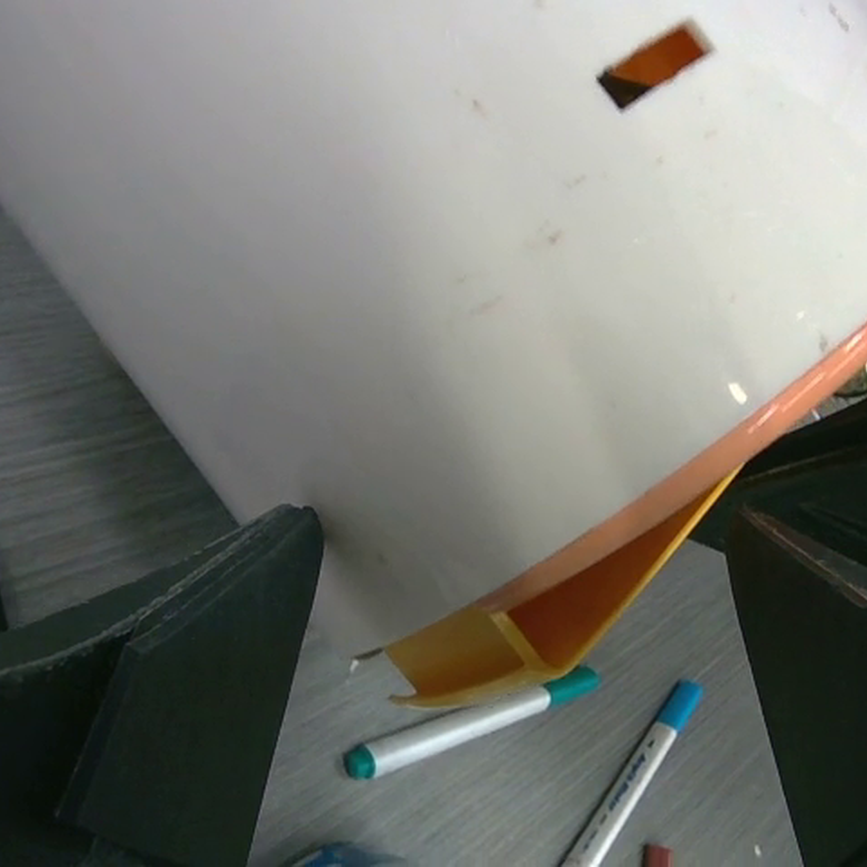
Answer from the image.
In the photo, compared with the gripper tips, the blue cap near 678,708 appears lower.
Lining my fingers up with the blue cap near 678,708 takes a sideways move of 3.0 inches to the right.
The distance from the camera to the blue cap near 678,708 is 14.3 inches.
